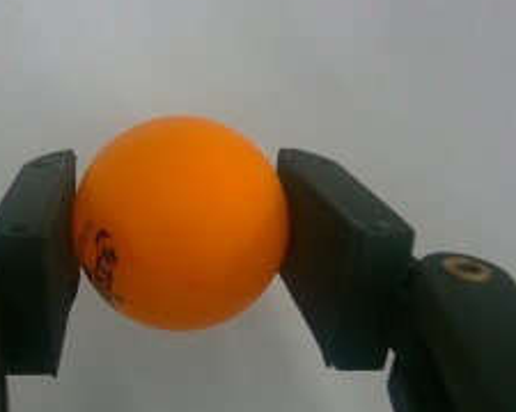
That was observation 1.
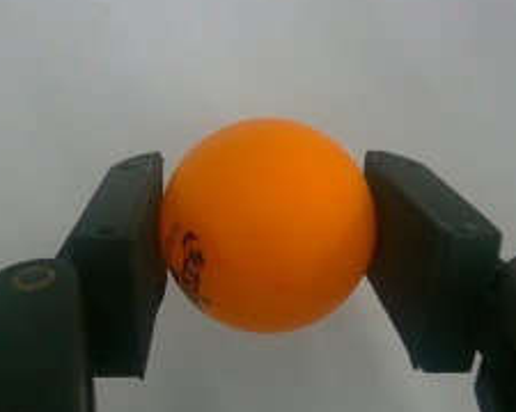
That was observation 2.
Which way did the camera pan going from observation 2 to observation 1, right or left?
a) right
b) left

a

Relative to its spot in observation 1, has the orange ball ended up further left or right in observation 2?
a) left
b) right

b

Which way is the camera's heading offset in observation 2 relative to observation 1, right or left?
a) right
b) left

b

